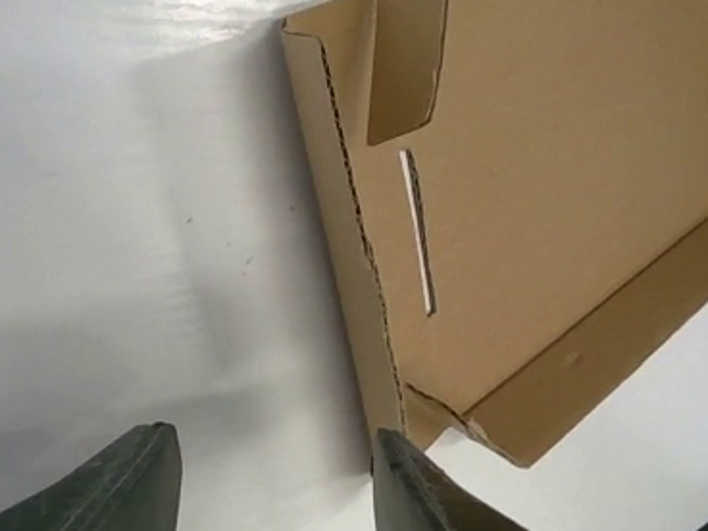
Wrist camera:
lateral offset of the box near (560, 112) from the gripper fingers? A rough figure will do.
3 inches right
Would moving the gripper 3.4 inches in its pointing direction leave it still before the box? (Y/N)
Y
